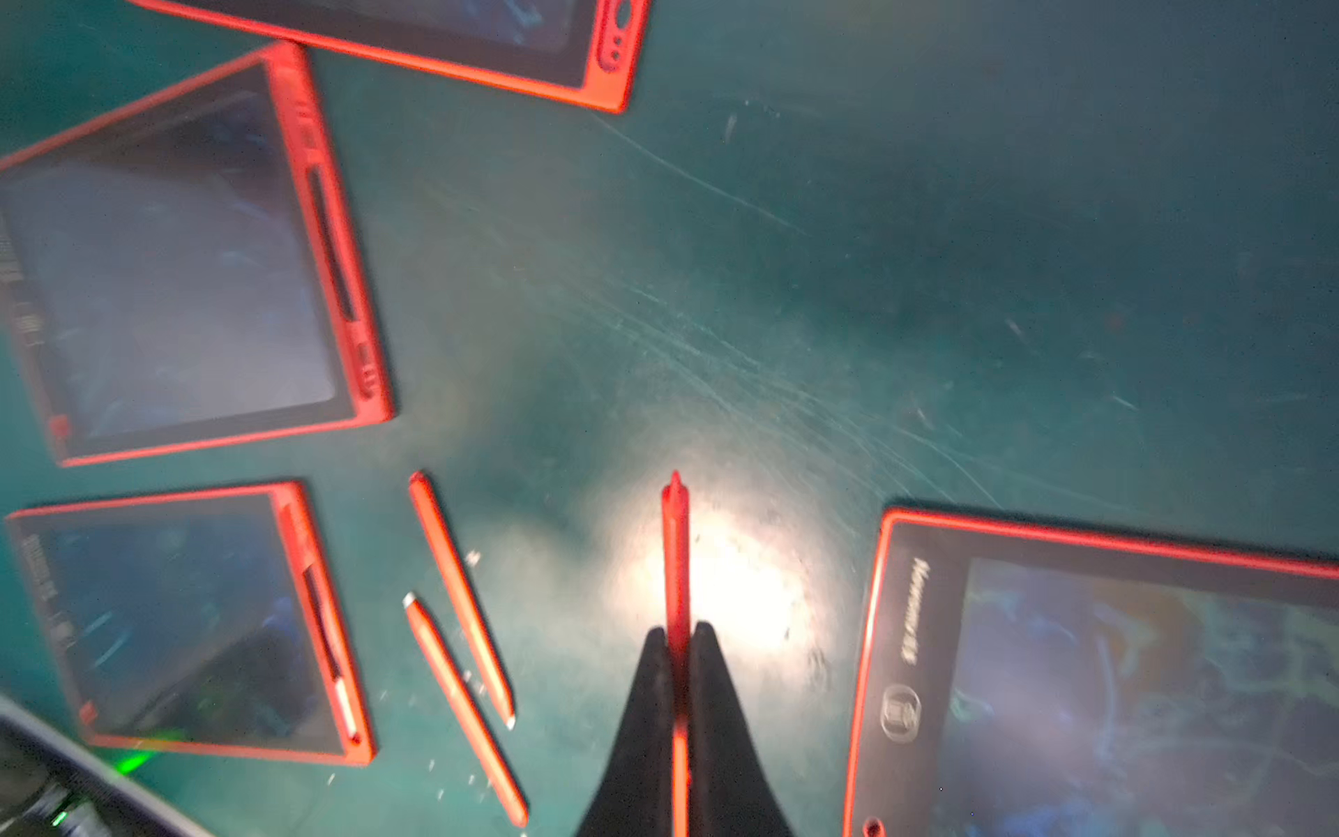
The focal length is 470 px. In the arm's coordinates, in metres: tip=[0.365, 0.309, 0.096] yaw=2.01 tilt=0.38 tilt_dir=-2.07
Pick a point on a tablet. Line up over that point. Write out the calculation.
Tablet: at (1086, 688)
Spot straight below the gripper: (724, 499)
Gap right in the image ≈ 0.123 m
Gap up in the image ≈ -0.052 m
Image right, in the arm's axes = (cos(yaw), sin(yaw)) = (cos(2.01), sin(2.01)) = (-0.425, 0.905)
Image up, in the arm's axes = (-sin(yaw), cos(yaw)) = (-0.905, -0.425)
Move = gap right × image right + gap up × image up = 0.123 × (-0.425, 0.905) + (-0.052) × (-0.905, -0.425) = (-0.005, 0.133) m
Target = tip + move = (0.365, 0.309) + (-0.005, 0.133) = (0.360, 0.442) m
Length of the move = √((-0.005)² + 0.133²) = 0.133 m
Lined up to begin with (within 0.02 m)? 0.133 ≥ 0.02, so no
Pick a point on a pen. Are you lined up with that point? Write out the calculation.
Pen: at (674, 552)
Spot straight below the gripper: (724, 499)
Gap right in the image ≈ 0.002 m
Gap up in the image ≈ 0.025 m (measured in the arm's xy plane; from this camera angle, the point appears below the landing spot)
Image right, in the arm's axes = (cos(yaw), sin(yaw)) = (cos(2.01), sin(2.01)) = (-0.425, 0.905)
Image up, in the arm's axes = (-sin(yaw), cos(yaw)) = (-0.905, -0.425)
Move = gap right × image right + gap up × image up = 0.002 × (-0.425, 0.905) + 0.025 × (-0.905, -0.425) = (-0.023, -0.009) m
Target = tip + move = (0.365, 0.309) + (-0.023, -0.009) = (0.342, 0.300) m
Length of the move = √((-0.023)² + (-0.009)²) = 0.025 m
Lined up (within 0.02 m)? 0.025 ≥ 0.02, so no
